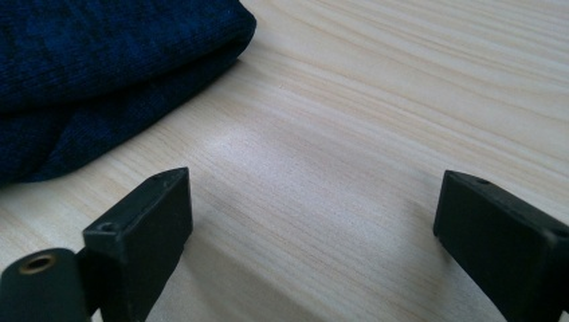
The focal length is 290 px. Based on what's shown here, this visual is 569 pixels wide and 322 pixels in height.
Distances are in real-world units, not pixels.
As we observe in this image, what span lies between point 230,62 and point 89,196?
0.262 ft

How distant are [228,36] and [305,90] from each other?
40mm

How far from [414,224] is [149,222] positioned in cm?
8.6

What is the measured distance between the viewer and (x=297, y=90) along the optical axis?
0.132 metres

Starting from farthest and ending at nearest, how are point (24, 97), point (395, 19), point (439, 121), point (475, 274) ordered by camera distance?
point (395, 19) > point (439, 121) > point (24, 97) > point (475, 274)

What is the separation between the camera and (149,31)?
0.359ft

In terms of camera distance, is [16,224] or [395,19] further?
[395,19]

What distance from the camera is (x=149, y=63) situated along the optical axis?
10.9cm

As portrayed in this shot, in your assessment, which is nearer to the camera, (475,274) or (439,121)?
(475,274)

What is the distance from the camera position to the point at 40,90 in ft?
0.312

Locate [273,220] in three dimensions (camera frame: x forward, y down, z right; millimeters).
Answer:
(104, 21, -4)

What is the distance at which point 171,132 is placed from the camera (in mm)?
122

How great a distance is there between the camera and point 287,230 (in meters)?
0.103

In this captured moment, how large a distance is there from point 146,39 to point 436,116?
0.396 ft

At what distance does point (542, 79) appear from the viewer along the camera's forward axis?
0.133m

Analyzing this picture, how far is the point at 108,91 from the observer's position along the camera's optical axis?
10.8cm

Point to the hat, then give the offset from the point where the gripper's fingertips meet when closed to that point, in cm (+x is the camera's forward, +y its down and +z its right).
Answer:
[101, 61], offset (-1.2, -4.1, -7.2)

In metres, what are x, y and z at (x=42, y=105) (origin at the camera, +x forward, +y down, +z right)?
(0.099, -0.019, -0.083)
